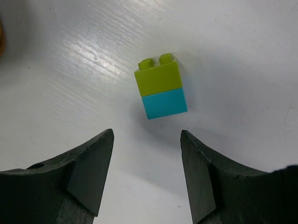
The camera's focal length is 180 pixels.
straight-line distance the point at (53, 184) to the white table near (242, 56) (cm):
15.4
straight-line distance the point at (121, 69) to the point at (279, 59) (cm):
13.1
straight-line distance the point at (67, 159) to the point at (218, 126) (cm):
13.5
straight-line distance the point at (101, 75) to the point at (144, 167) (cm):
10.7
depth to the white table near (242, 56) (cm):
14.8
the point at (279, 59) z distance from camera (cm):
14.6
